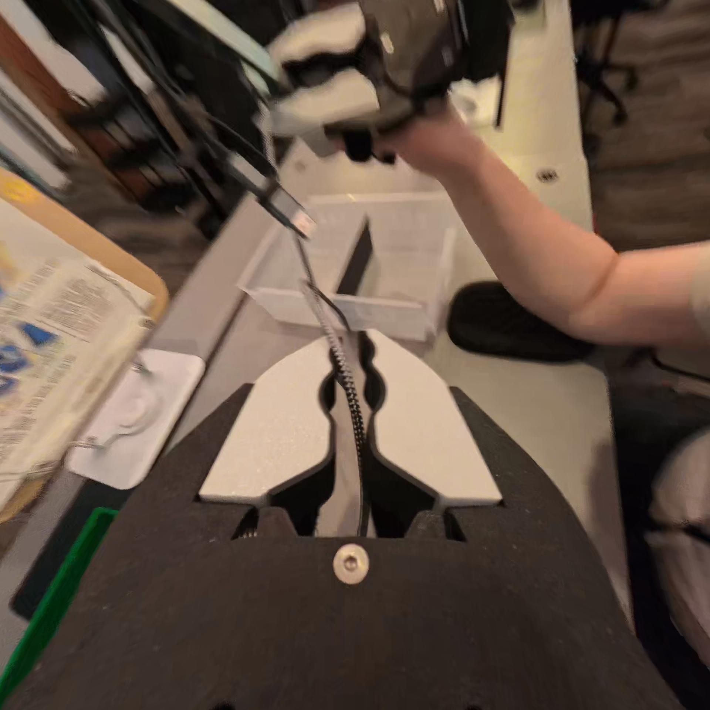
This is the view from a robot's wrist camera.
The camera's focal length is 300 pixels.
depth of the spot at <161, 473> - 6.7 cm
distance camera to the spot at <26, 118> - 312.0 cm
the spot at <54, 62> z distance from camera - 296.3 cm
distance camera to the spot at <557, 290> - 33.8 cm
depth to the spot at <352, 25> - 20.9 cm
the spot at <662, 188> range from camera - 135.4 cm
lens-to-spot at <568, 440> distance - 34.3 cm
